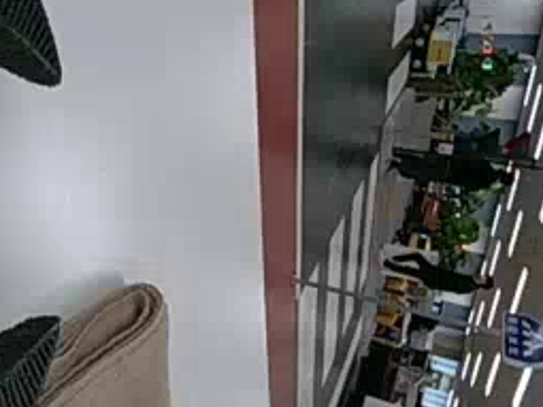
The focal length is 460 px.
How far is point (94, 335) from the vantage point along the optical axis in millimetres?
344

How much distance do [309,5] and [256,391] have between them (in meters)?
2.770

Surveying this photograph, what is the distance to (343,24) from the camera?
3.822 metres

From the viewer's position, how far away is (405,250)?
7790mm

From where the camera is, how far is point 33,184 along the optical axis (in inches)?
10.93

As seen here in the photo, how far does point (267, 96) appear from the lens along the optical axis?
103.25 inches

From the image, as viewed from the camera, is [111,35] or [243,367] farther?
[243,367]

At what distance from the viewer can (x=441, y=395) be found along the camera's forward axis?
8.340 metres

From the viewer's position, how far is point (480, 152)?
644.5 cm

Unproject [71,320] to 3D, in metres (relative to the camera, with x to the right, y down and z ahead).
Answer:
(-0.147, 0.086, 0.330)

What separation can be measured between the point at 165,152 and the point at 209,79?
95 mm

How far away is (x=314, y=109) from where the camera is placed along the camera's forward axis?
3.448 m

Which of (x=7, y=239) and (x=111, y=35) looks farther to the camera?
(x=111, y=35)

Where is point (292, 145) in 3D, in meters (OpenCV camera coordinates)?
(0.140, -0.393, 3.161)

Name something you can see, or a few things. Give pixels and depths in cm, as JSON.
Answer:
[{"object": "folded towel", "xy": [122, 395], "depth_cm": 35.7}]

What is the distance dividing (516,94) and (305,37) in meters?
9.401

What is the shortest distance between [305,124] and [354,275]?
3.427 m

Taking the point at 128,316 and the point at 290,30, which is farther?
the point at 290,30
